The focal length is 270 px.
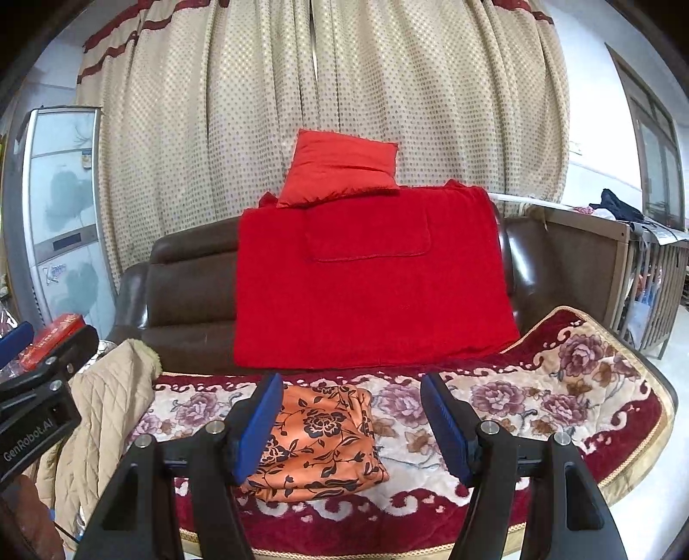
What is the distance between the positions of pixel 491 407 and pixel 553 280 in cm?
64.4

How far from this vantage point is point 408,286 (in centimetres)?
73.9

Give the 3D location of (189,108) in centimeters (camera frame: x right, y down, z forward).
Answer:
(-69.1, -84.4, 75.5)

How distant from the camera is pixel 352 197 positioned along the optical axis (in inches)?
31.43

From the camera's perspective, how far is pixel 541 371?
55.7 cm

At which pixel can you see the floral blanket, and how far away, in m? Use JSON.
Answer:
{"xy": [538, 401], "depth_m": 0.458}

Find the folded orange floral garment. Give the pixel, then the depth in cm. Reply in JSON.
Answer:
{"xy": [319, 440], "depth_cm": 40.2}

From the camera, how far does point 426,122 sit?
35.39 inches

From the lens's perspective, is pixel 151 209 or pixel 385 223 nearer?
pixel 385 223

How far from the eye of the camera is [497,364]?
626 millimetres

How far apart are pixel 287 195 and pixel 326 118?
41.4 cm

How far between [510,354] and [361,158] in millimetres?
829

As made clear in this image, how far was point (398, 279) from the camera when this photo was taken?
2.447 ft

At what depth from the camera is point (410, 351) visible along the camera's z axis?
27.34 inches

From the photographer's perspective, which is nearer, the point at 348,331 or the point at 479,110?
the point at 348,331

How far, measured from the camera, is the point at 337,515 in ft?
1.007

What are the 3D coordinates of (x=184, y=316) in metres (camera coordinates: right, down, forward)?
(-0.579, 0.047, 0.801)

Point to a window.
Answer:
(655, 164)

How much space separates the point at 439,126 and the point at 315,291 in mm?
852

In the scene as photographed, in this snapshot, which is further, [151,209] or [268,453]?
[151,209]
